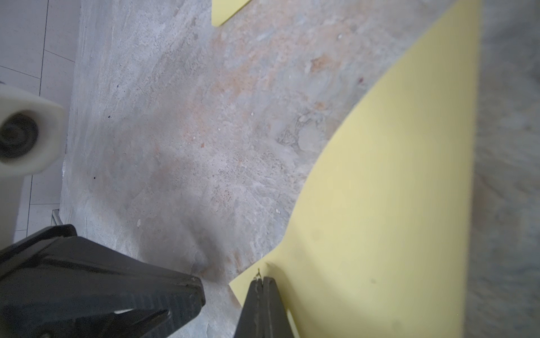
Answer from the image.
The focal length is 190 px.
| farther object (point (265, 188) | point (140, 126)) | Point (140, 126) |
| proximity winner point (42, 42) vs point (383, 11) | Point (383, 11) |
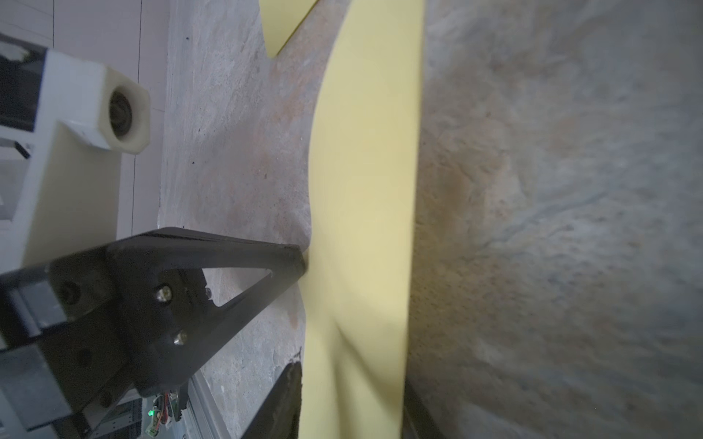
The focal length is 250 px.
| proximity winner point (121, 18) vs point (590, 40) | Point (590, 40) |
